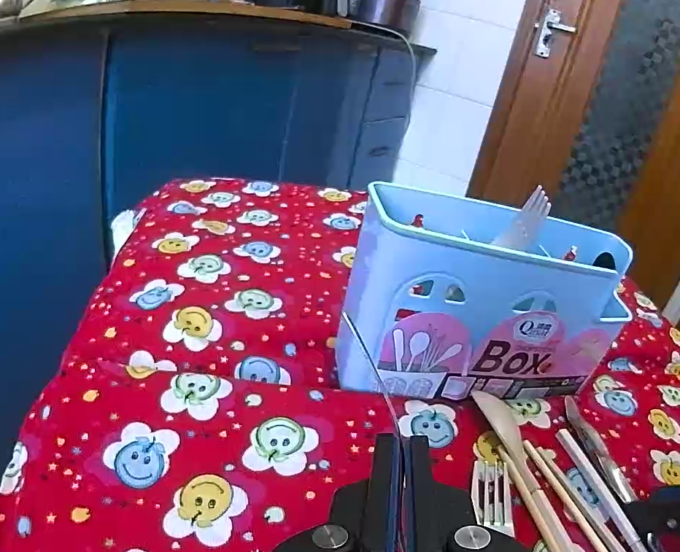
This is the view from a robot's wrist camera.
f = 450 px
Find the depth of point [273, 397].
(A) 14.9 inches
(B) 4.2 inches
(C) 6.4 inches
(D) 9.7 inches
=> (D) 9.7 inches
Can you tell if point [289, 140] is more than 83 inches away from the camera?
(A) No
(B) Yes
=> (A) No
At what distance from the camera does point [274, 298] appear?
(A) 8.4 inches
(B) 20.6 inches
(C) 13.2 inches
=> (C) 13.2 inches
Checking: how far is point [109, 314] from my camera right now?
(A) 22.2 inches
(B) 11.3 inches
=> (B) 11.3 inches
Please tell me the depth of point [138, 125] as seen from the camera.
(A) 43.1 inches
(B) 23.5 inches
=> (B) 23.5 inches
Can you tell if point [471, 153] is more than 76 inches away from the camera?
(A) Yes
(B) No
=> (B) No
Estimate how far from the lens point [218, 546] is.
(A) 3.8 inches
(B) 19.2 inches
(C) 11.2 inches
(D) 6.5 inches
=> (D) 6.5 inches
